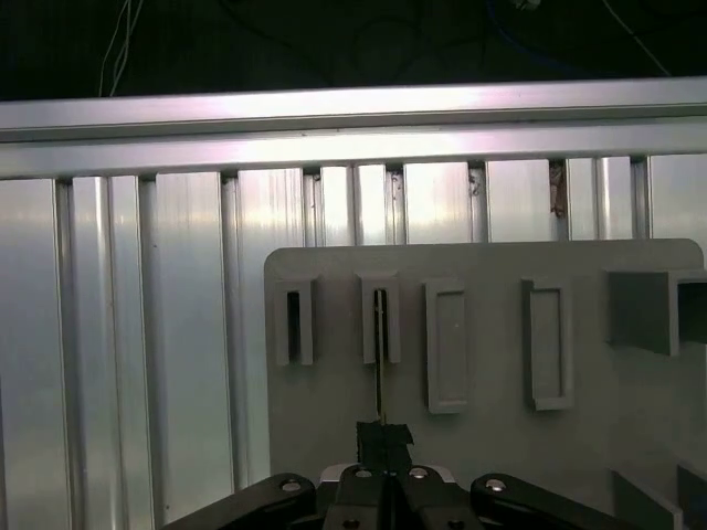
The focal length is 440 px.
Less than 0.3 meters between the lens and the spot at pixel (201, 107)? Yes.
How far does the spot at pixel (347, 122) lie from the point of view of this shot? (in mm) Close to 211 millimeters.
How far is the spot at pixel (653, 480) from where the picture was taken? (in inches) Roughly 8 inches.
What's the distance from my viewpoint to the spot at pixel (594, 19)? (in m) Estimated at 1.02 meters.
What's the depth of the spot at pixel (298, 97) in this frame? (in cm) Looks like 21 centimeters.
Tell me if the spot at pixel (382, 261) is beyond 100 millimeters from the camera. Yes.
